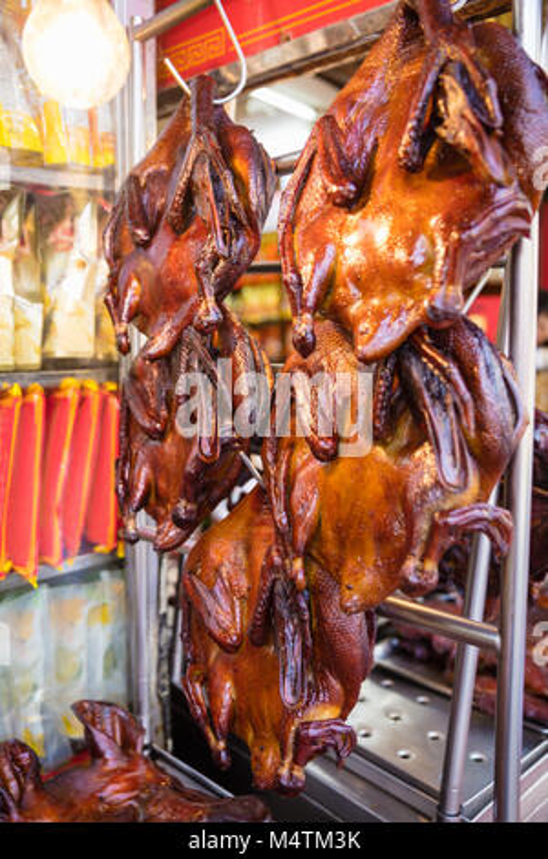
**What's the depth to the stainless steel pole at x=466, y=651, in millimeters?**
~983 millimeters.

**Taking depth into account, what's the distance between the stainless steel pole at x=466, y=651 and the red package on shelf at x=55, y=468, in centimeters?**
~61.5 centimeters.

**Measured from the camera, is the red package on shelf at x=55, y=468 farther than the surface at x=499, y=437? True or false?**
True.

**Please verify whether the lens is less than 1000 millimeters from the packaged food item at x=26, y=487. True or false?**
False.

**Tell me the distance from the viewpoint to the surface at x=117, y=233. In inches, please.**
~40.6 inches.

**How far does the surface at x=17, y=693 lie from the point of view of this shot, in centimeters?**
~130.7 centimeters.

